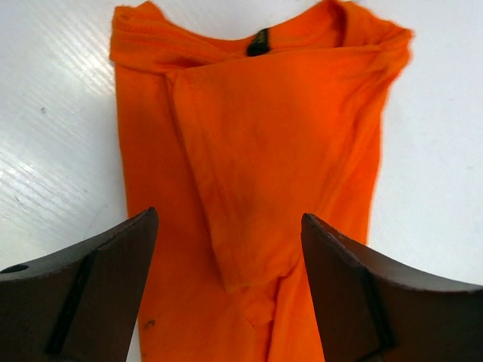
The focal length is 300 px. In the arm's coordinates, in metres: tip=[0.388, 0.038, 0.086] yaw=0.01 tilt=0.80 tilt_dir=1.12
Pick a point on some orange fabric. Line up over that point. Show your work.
Orange fabric: pixel (240, 143)
Going straight down, the gripper lands at: (192, 192)
Error right in the picture: about 0.033 m
Error up in the picture: about 0.034 m
Picture right, in the arm's axes = (cos(yaw), sin(yaw)) = (cos(0.01), sin(0.01)) = (1.000, 0.010)
Picture up, in the arm's axes = (-sin(yaw), cos(yaw)) = (-0.010, 1.000)
Move = error right * picture right + error up * picture up = 0.033 * (1.000, 0.010) + 0.034 * (-0.010, 1.000) = (0.033, 0.034) m
Goal = tip + move = (0.388, 0.038) + (0.033, 0.034) = (0.421, 0.072) m
Distance to move = sqrt(0.033^2 + 0.034^2) = 0.047 m
Already lined up (within 0.02 m)? 0.047 >= 0.02, so no
